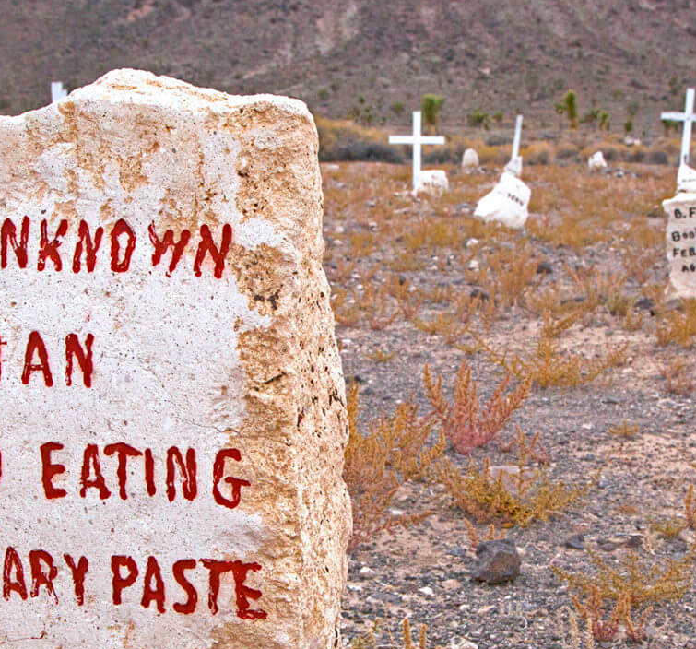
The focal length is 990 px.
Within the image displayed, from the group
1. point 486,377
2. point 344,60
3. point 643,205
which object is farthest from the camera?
point 344,60

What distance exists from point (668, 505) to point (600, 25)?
52418mm

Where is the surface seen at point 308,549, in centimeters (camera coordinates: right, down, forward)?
(-9, 51, 223)

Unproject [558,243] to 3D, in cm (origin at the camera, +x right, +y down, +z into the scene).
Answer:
(220, -84, 1050)

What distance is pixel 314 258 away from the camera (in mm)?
2394

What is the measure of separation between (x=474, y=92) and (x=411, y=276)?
36583mm

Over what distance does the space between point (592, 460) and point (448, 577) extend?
140 centimetres

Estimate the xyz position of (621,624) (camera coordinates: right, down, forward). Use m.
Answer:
(0.90, 0.99, 3.26)

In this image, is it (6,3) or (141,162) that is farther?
(6,3)

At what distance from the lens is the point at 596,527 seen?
159 inches

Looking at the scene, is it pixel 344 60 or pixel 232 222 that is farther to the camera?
pixel 344 60

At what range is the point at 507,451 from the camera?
4841 millimetres

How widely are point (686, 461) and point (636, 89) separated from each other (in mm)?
43167

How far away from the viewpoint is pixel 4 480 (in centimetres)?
228

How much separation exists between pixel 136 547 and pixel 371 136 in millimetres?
22321

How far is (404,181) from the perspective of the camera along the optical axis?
15878mm

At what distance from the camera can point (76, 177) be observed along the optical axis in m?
2.28

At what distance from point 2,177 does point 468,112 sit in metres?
38.7

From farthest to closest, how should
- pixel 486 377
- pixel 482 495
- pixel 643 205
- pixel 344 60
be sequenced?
pixel 344 60
pixel 643 205
pixel 486 377
pixel 482 495

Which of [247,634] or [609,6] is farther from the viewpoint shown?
[609,6]

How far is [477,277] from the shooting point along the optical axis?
864 cm

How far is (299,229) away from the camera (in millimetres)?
2230

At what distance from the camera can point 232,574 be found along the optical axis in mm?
2202
